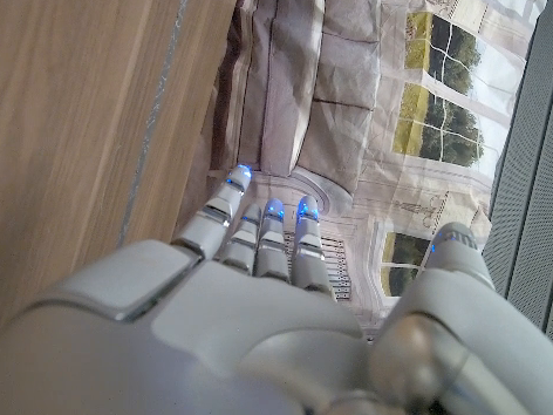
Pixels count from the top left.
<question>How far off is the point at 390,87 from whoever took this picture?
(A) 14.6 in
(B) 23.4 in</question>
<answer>B</answer>
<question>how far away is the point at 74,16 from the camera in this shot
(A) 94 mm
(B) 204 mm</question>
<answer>B</answer>
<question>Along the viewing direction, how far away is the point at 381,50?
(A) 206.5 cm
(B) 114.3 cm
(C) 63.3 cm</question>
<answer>C</answer>
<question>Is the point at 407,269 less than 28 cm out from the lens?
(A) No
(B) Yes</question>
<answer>A</answer>
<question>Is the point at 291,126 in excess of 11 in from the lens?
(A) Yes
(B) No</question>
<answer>A</answer>
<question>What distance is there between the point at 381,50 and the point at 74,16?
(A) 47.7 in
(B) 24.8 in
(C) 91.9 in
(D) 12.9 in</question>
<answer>B</answer>
